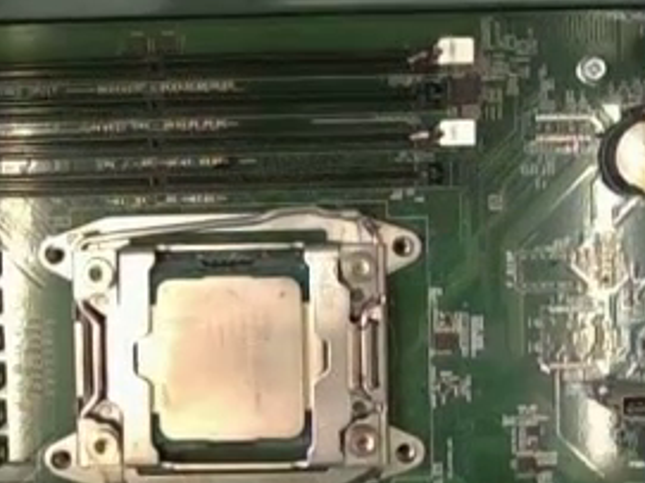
**distance from the cpu cover located at [115, 410] to the point at [341, 427], in cm? A rough figure will do. Reply in plain English.**
The cpu cover located at [115, 410] and the point at [341, 427] sit about 6 cm from each other.

**Say the depth of the cpu cover located at [115, 410]. (Unit: cm) A rough figure will do. Reply in plain English.**
The camera is separated from the cpu cover located at [115, 410] by 25 cm.

**Looking at this photo, what's the depth of the point at [367, 286], in cm? A rough figure will do. Reply in plain English.**
The distance between the lens and the point at [367, 286] is 25 cm.

**Based on this photo, what's the distance between the point at [367, 286] and the point at [143, 434], in cm? A rough figure will do. Reply in plain English.**
The distance from the point at [367, 286] to the point at [143, 434] is 7 cm.

